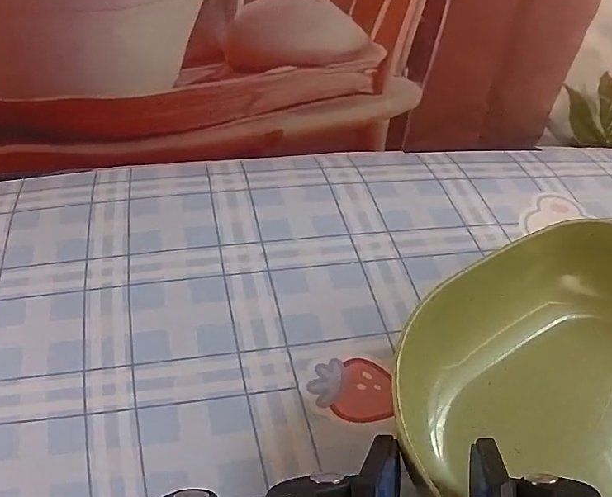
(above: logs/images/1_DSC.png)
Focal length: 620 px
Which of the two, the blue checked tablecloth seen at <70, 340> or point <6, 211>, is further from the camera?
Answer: point <6, 211>
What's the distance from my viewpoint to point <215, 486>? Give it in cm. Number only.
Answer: 16.9
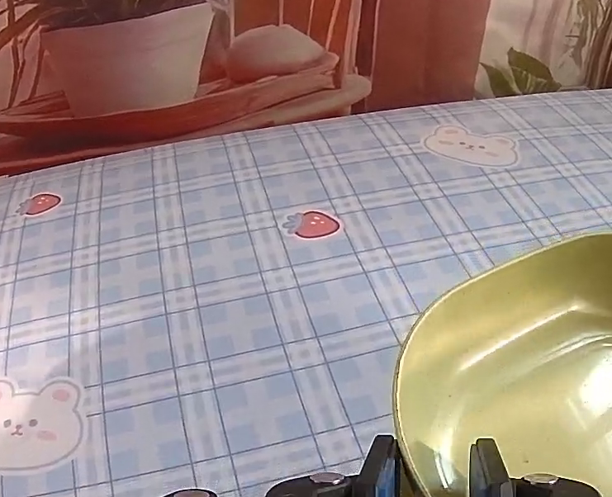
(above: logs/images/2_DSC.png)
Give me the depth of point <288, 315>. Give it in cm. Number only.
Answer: 30.5
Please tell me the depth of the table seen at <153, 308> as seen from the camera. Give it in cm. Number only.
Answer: 31.1
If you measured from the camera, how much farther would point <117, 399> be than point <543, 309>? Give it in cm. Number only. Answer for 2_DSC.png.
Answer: 7.4
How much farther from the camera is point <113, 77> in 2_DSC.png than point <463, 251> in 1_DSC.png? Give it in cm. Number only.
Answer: 24.7
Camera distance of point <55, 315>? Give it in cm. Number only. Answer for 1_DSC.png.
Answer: 20.8
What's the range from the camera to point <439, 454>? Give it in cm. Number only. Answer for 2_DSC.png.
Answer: 16.0
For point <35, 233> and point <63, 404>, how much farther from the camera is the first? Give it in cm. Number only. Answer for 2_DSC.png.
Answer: 9.6
